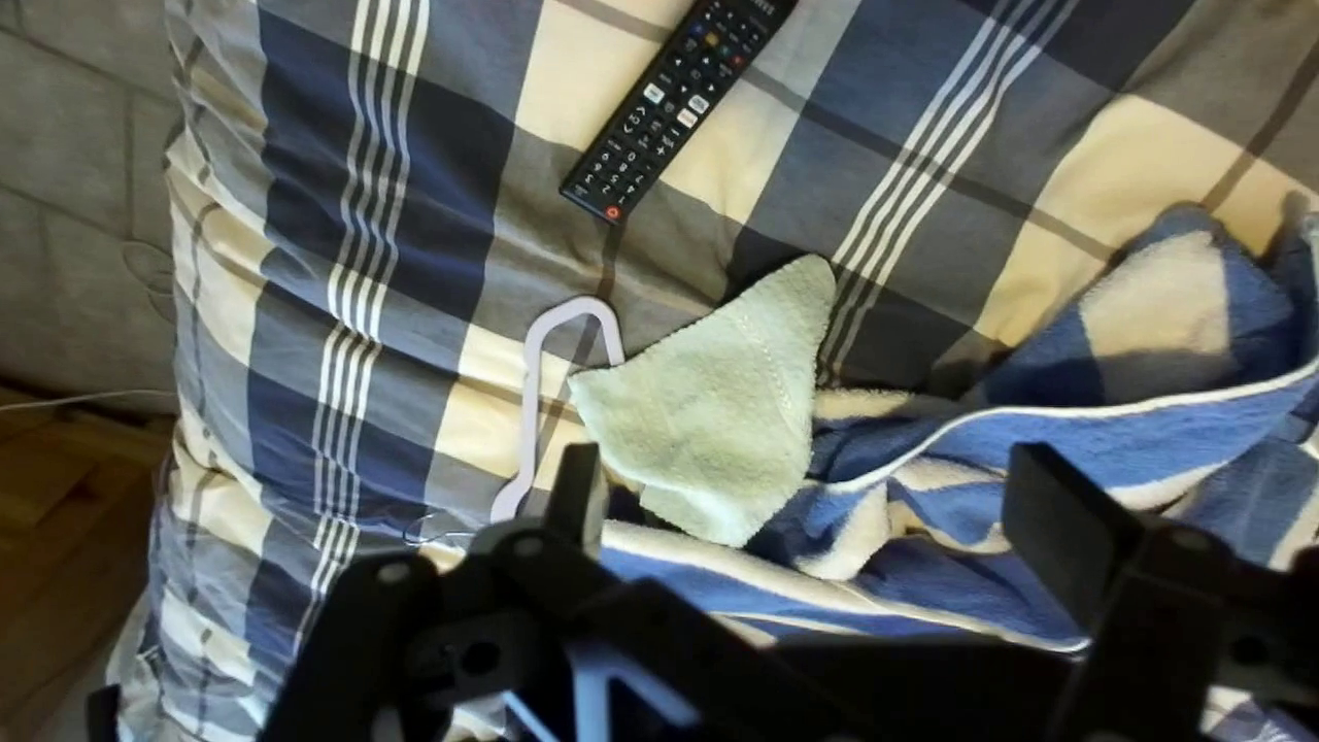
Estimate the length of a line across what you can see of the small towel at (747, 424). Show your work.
Physical size ≈ 13.8 cm
Endpoints: (695, 322), (787, 500)
Size in the image = √((787 − 695)² + (500 − 322)²) = 200 px
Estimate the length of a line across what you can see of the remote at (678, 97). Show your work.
Physical size ≈ 4.0 cm
Endpoints: (646, 71), (704, 118)
Size in the image = √((704 − 646)² + (118 − 71)²) = 75 px
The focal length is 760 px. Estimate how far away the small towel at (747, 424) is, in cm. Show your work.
Distance = focal length × physical size ÷ size in the image = 760 × 13.8 ÷ 200 = 52.4 cm
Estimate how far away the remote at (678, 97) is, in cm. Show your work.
Distance = focal length × physical size ÷ size in the image = 760 × 4.0 ÷ 75 = 40.5 cm
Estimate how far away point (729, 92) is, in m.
0.415
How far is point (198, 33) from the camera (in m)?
0.467
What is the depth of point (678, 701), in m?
0.080
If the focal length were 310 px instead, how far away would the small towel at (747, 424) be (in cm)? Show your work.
Distance = focal length × physical size ÷ size in the image = 310 × 13.8 ÷ 200 = 21.4 cm
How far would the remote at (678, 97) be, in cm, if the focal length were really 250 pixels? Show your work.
Distance = focal length × physical size ÷ size in the image = 250 × 4.0 ÷ 75 = 13.3 cm
